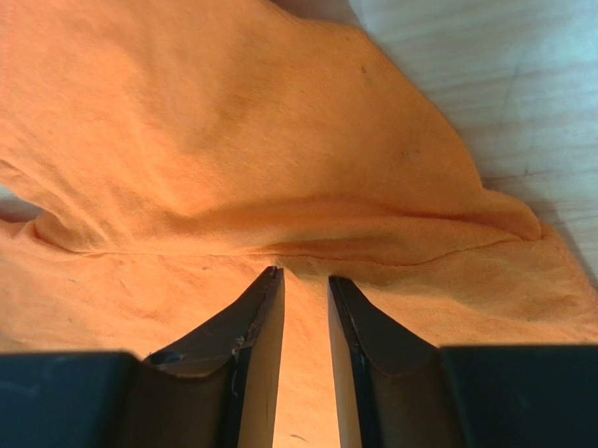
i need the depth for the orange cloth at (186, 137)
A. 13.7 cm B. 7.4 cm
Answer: A
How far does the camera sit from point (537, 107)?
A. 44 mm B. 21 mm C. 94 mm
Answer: C
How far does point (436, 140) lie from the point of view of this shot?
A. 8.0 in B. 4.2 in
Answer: B
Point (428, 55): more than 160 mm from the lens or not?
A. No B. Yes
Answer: A
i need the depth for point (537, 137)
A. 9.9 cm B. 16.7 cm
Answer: A
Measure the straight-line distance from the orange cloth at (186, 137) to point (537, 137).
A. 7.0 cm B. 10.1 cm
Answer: B
